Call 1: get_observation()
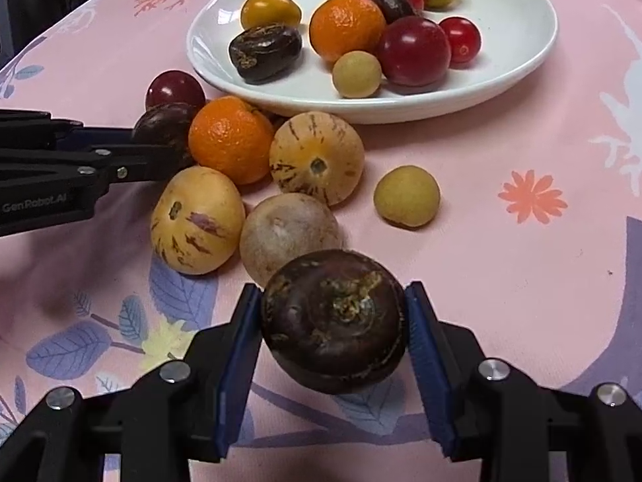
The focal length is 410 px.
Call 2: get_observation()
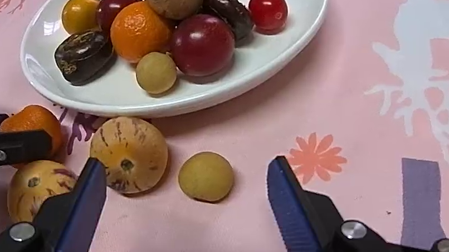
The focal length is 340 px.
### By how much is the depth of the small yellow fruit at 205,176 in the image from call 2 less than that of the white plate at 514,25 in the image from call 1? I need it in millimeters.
92

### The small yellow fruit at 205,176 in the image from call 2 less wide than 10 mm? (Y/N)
N

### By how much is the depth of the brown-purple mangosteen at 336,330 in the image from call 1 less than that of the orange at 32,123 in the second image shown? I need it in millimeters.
91

